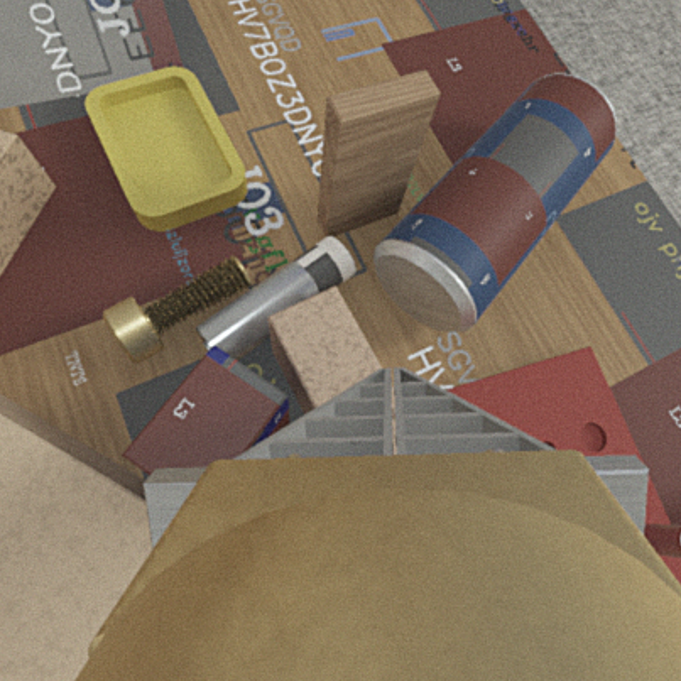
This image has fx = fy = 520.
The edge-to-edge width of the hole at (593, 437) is 1.3 cm.
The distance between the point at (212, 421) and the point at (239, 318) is 6.8 cm.
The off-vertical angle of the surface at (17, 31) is 54°.
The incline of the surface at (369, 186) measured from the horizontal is 90°.
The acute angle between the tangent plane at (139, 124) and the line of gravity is 90°.
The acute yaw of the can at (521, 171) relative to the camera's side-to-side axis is 50°.
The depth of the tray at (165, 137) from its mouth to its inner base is 0.8 cm.
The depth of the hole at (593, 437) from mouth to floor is 0.3 cm.
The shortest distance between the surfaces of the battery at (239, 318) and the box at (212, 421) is 0.8 cm.
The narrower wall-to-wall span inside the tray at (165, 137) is 4.1 cm.
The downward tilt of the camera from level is 73°.
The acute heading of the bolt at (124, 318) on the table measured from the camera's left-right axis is 35°.
